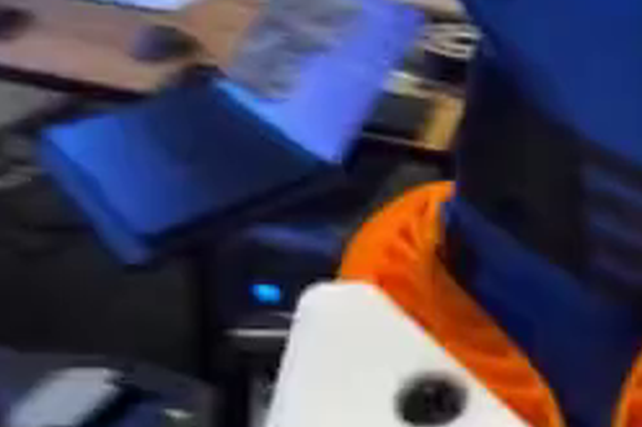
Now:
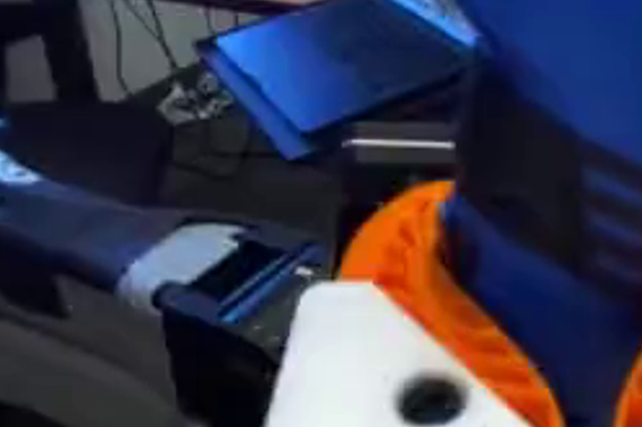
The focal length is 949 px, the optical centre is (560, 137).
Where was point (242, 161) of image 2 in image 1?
[52, 236]
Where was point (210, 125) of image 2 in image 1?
[18, 199]
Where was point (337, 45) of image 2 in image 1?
[177, 144]
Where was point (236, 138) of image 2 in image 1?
[46, 211]
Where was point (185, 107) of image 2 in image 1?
out of view
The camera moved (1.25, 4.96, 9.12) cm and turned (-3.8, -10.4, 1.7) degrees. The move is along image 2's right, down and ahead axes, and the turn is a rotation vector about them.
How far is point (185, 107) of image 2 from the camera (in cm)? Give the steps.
Same point in image 1: out of view, so can't triangulate
Estimated depth ≈ 279.0 cm
